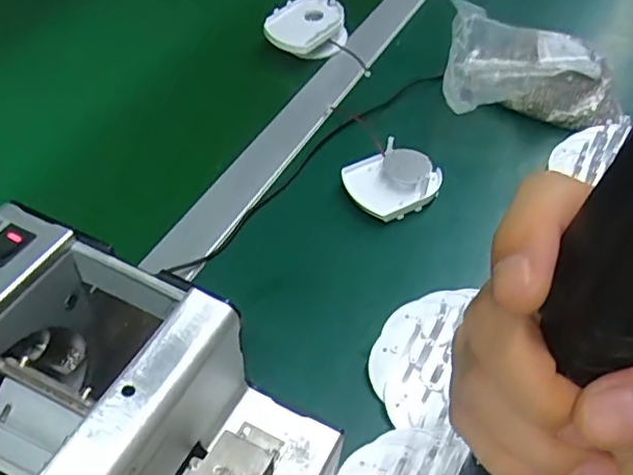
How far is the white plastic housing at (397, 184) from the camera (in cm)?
49.9
